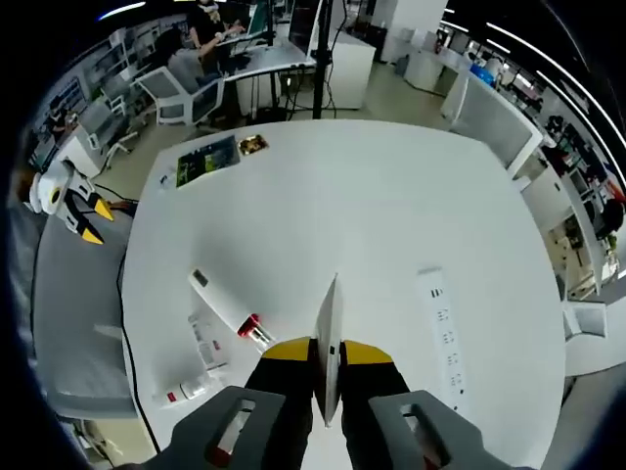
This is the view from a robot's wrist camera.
In this picture, how far from the camera is pixel [235, 120]? Answer in millimetres. No need to be exact. Answer in JSON. -> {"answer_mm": 1527}
Need depth of pixel [427, 153] from the camera. Answer in millimetres. No need to be exact. Answer in JSON. -> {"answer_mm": 474}
Can you tell how far pixel [431, 105] is from the camera? Answer in millimetres. No need to be exact. Answer in JSON. -> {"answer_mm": 2184}
distance camera pixel [481, 259]
Answer in millimetres. No need to be exact. Answer in JSON. -> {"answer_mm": 354}
From the camera, how far is pixel [349, 96]? Answer in millimetres. No need to be exact. Answer in JSON. -> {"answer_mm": 1593}
Please compare pixel [404, 223] and pixel [503, 213] and say which is nearer to the camera. Answer in JSON. -> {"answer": "pixel [404, 223]"}
